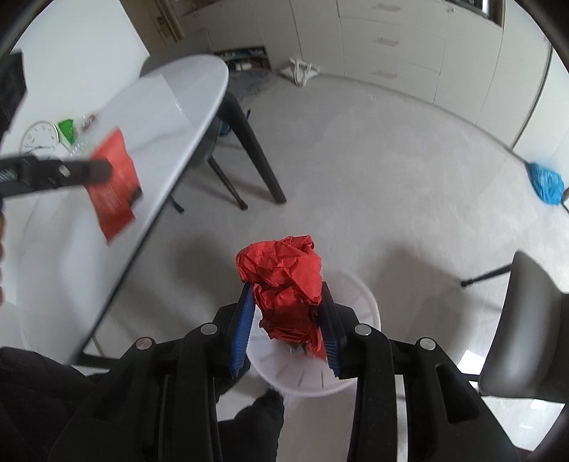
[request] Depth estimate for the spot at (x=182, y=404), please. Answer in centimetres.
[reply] 4.0 centimetres
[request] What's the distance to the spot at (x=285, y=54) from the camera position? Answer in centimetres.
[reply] 155.5 centimetres
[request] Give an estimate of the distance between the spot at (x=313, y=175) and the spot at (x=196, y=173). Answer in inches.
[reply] 30.2 inches
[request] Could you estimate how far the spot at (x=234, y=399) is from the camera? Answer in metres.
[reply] 0.749 metres
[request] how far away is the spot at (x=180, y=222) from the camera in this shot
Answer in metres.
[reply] 1.194 metres
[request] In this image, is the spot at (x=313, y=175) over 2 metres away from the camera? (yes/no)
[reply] No
